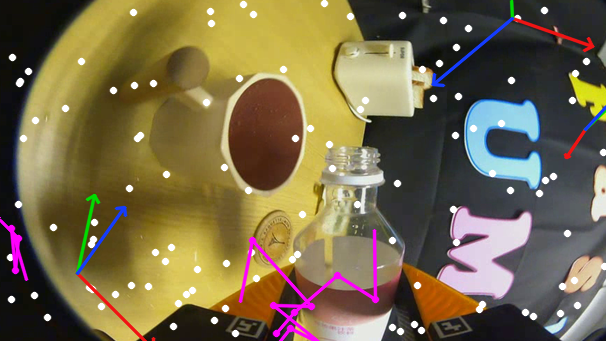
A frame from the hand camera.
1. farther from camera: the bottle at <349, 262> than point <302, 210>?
nope
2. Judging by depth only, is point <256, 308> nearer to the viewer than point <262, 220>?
yep
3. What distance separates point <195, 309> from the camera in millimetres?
~74 millimeters
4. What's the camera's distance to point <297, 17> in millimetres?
~331 millimeters
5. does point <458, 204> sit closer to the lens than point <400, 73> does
nope
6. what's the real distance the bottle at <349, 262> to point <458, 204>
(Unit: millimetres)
~628 millimeters
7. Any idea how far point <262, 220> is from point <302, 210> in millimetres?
~102 millimeters
